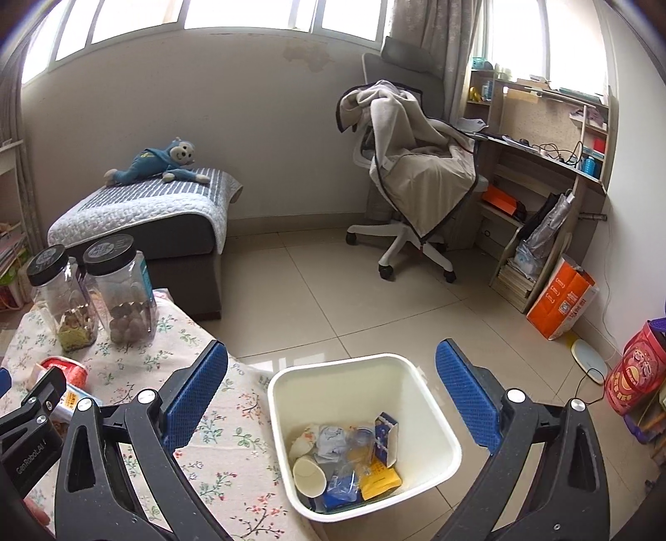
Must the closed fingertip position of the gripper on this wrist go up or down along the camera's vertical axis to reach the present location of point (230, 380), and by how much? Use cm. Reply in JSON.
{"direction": "down", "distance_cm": 11.3}

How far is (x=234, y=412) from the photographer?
10.71 inches

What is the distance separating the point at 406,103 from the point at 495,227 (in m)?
1.056

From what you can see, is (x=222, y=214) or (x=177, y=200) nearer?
(x=177, y=200)

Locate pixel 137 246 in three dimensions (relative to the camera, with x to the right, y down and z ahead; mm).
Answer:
(-490, -63, 506)

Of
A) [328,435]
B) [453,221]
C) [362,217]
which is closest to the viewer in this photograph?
[328,435]

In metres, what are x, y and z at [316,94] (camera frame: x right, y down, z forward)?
(-0.082, -0.851, 1.014)

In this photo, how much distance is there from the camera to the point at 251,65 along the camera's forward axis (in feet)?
2.691

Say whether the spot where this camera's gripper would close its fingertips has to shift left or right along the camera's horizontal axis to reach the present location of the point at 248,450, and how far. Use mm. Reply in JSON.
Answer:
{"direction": "left", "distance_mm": 99}

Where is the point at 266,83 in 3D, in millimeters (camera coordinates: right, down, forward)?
(-299, -846, 899)

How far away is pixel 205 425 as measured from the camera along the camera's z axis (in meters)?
0.246

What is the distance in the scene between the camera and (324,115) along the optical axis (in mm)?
1091

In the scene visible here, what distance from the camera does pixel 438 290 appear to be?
105.3 cm

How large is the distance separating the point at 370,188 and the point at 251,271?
0.832 meters

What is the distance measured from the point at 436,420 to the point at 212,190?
782 millimetres

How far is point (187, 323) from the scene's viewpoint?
1.302 feet

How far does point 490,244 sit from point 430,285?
74.6 centimetres

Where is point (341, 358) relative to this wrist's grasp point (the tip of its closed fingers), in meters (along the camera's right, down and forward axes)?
(0.021, 0.207, 0.574)

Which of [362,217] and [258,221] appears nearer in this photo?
[258,221]

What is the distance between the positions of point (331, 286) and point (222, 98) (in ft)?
3.117

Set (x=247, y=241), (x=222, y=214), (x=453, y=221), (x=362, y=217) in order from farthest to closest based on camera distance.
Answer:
(x=362, y=217), (x=453, y=221), (x=247, y=241), (x=222, y=214)

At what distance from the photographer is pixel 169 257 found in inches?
22.25

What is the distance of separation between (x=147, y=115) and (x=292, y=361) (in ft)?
3.804

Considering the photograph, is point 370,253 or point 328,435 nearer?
point 328,435

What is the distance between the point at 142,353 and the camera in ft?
0.999

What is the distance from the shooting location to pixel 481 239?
4.951ft

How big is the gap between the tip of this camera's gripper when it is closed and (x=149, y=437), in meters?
0.099
